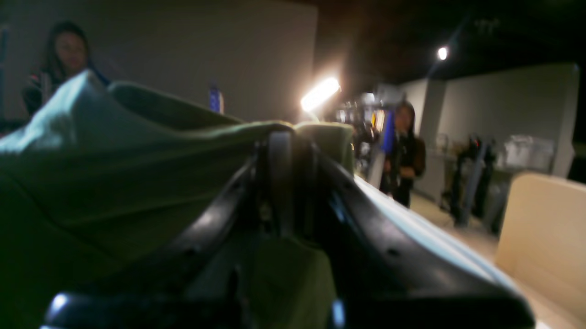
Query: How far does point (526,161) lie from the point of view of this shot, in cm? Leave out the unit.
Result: 247.5
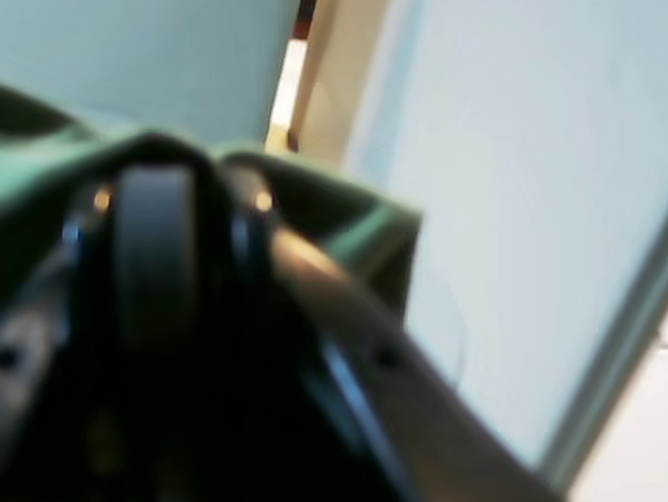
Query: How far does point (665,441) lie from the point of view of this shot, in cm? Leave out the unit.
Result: 67.9
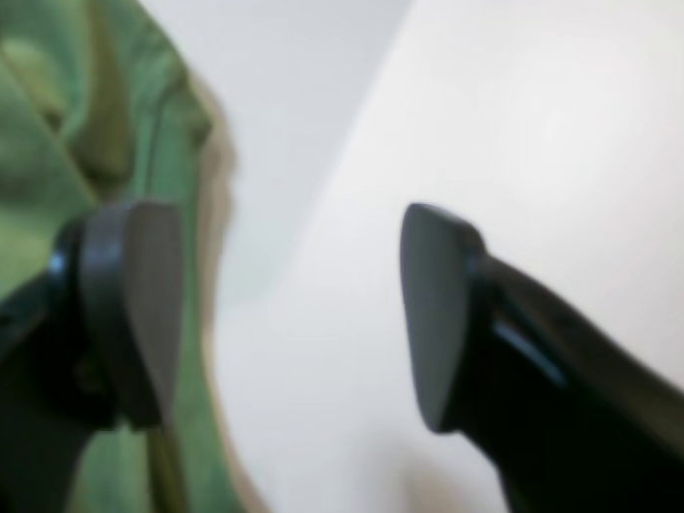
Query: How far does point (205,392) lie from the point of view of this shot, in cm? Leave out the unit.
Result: 19.2
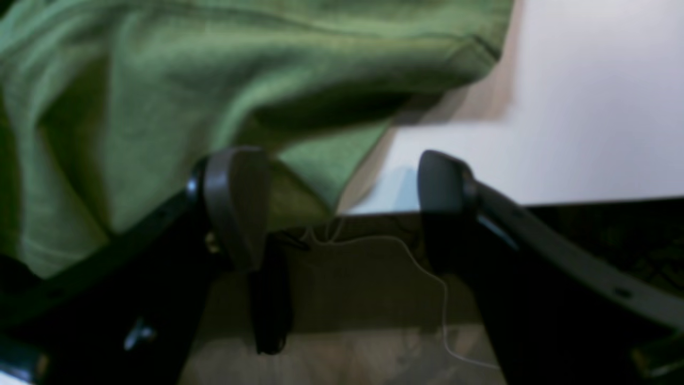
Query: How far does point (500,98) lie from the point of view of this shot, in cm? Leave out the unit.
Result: 11.4
